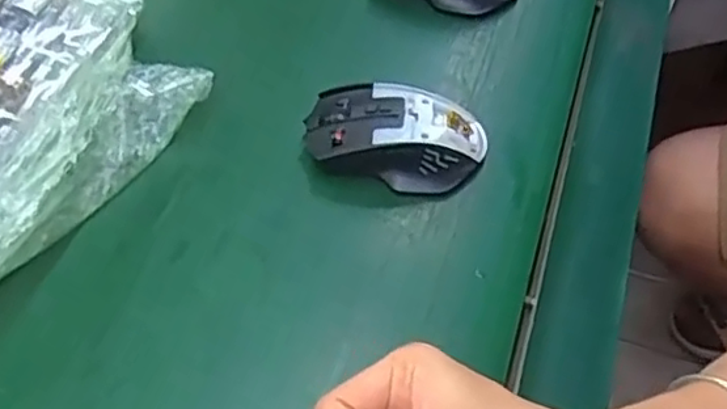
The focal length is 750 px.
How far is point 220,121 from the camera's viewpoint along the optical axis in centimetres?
52.9

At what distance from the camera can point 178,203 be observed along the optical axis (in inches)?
19.11

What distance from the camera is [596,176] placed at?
495 millimetres

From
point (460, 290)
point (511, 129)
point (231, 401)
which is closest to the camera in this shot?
point (231, 401)

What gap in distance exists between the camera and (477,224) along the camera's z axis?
467 mm

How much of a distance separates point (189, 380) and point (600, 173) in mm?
290

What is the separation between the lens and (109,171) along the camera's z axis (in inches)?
18.86

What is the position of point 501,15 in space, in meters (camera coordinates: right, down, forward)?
(0.107, -0.146, 0.579)

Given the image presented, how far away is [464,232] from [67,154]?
0.778 feet

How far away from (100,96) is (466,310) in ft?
0.84

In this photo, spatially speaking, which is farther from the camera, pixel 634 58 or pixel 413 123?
pixel 634 58

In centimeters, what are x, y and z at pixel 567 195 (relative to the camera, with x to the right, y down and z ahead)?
(13.2, -0.5, 48.1)

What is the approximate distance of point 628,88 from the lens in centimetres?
54.7

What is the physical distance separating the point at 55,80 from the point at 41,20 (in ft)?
0.20

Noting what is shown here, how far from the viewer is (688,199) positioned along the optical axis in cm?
76.0

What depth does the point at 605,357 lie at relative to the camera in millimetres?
428

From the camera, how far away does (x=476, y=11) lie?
1.890ft

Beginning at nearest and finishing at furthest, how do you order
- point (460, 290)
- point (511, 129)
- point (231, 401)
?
point (231, 401) → point (460, 290) → point (511, 129)

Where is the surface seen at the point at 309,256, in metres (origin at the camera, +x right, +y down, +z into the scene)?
(-0.032, 0.032, 0.462)

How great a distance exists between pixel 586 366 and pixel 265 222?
21.1 cm

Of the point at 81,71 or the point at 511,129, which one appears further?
the point at 511,129

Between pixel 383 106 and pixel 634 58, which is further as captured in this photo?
pixel 634 58

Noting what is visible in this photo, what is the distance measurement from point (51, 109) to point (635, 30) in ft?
1.40
